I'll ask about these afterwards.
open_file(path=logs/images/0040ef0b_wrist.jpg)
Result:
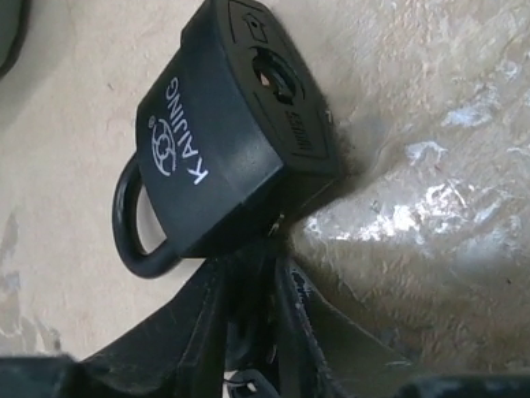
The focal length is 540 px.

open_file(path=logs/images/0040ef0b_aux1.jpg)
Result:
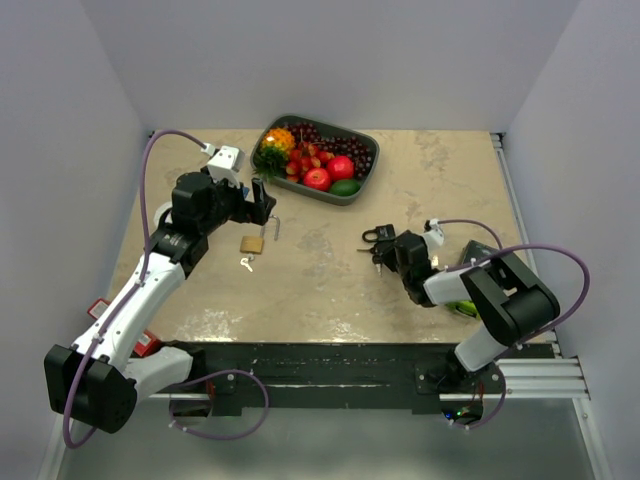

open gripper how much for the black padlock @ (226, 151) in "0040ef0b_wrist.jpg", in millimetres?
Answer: 50 mm.
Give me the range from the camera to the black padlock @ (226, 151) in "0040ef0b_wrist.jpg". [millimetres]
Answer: 124 mm.
